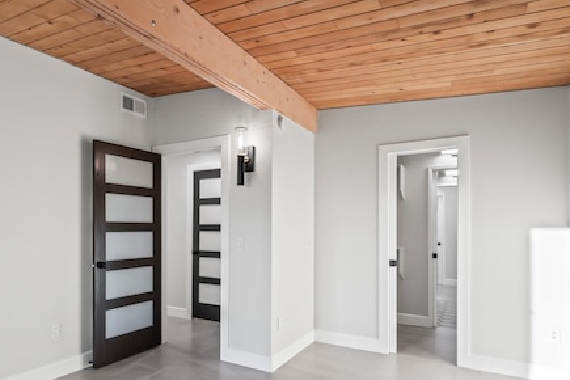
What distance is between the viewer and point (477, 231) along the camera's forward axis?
3.95 m

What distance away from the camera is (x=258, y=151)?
3715mm

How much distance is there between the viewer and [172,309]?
5546 millimetres

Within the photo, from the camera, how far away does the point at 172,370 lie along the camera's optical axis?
11.1ft

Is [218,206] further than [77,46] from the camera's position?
Yes

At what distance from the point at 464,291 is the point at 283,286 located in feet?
5.65

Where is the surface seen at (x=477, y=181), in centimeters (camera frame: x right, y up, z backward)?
(180, 6, -399)

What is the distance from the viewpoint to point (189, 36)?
2.39 m

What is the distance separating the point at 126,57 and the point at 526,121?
11.7 feet

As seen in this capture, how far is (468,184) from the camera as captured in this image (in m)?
3.99

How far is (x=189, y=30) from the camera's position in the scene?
2392 millimetres

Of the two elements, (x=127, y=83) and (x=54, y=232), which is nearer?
(x=54, y=232)

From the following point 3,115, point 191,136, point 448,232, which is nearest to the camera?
point 3,115

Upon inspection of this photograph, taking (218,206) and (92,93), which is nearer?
(92,93)

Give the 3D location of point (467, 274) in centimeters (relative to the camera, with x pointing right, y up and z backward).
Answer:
(171, -82, -391)

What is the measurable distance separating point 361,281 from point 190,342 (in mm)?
2008

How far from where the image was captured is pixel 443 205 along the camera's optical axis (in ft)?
31.4

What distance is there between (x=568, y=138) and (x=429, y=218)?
2008mm

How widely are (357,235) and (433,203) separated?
1706 millimetres

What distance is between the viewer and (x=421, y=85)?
3.84 metres

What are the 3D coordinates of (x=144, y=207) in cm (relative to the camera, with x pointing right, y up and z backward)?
(-149, -19, -405)

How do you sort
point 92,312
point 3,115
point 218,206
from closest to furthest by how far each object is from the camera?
point 3,115 → point 92,312 → point 218,206

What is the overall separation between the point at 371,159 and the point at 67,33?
3034 millimetres
